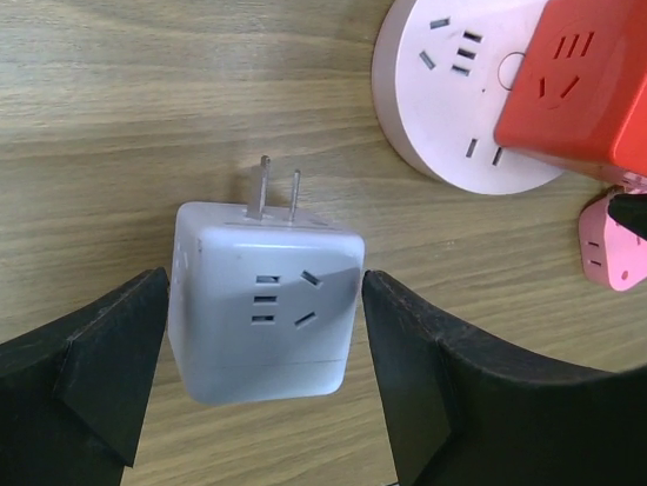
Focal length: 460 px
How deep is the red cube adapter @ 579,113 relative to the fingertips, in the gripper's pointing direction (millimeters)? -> 38 millimeters
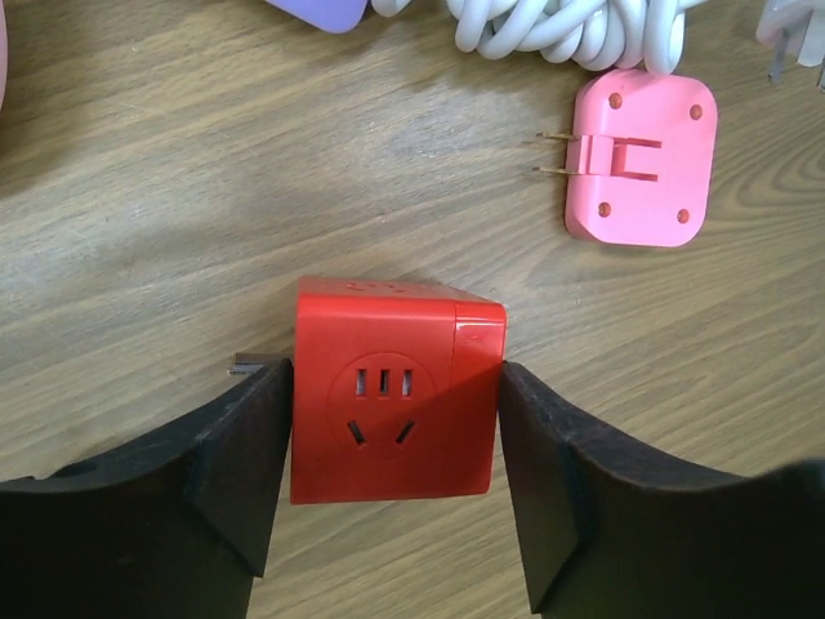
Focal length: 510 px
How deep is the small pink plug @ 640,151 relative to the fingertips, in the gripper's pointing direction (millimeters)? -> 88 millimeters
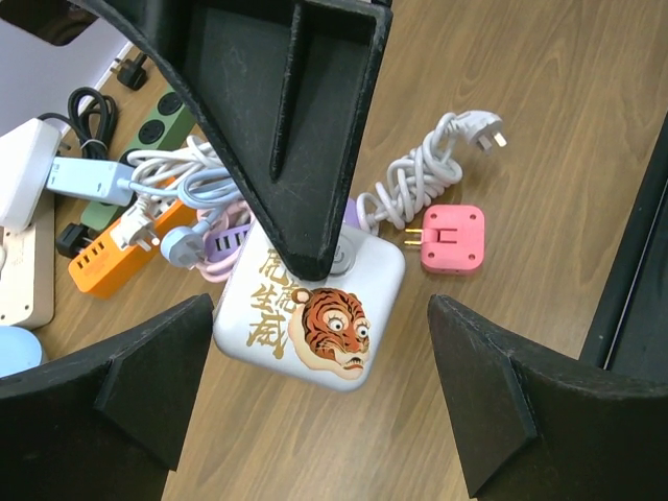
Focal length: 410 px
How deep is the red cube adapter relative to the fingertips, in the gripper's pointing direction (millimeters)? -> 167 millimeters
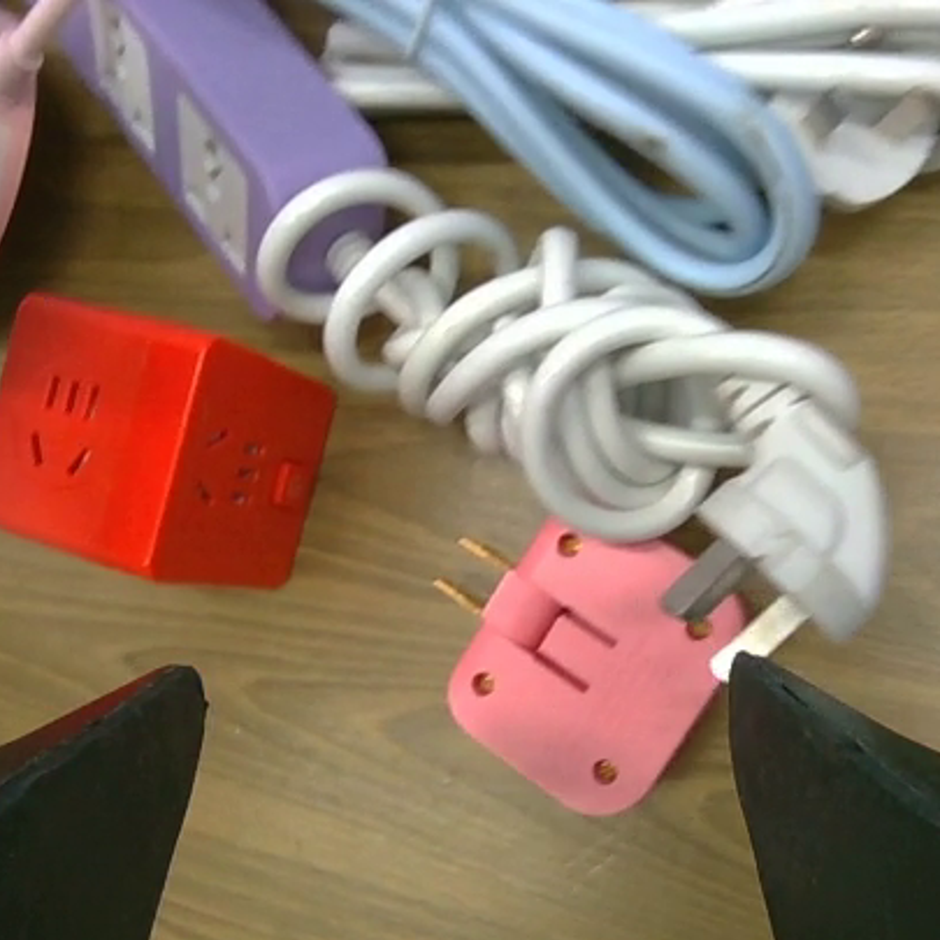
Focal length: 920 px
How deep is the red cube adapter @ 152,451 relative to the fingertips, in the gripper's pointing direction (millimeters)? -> 72 millimeters
